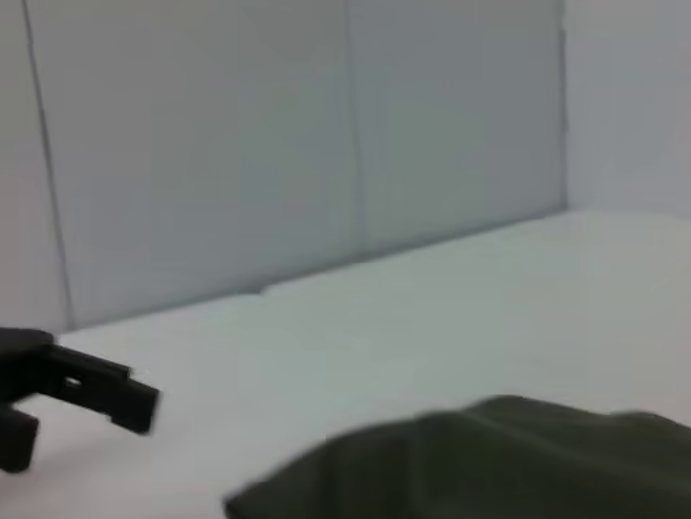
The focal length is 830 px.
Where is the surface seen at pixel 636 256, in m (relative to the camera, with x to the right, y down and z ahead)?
(0.337, -0.003, 0.971)

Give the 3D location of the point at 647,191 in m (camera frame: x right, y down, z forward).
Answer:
(0.436, -0.099, 1.209)

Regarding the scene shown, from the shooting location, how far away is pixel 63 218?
853 mm

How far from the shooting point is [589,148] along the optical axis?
1270mm

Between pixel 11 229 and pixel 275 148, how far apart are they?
318mm

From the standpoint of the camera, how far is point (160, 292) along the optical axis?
925mm

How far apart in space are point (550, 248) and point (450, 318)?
33.5cm

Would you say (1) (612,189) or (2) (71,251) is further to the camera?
(1) (612,189)

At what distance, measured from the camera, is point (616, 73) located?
1.207 meters

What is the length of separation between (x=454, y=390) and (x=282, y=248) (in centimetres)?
47.2

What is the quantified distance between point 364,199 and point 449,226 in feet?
0.537

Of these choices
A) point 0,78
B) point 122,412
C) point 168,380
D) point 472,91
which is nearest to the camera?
point 122,412

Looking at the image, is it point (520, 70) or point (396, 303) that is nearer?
point (396, 303)

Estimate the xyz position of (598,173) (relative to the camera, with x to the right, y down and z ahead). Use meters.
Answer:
(0.383, -0.131, 1.267)

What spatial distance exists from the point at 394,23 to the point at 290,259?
0.339 m

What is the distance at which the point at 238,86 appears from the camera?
956 mm

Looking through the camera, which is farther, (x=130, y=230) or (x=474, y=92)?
(x=474, y=92)

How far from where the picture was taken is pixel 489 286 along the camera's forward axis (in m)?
0.892

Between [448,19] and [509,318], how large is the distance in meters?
0.535

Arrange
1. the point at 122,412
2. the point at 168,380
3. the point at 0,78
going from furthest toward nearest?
the point at 0,78 > the point at 168,380 > the point at 122,412

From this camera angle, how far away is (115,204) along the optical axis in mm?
883

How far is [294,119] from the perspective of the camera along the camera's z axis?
100.6 centimetres

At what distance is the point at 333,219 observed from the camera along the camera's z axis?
3.479 feet
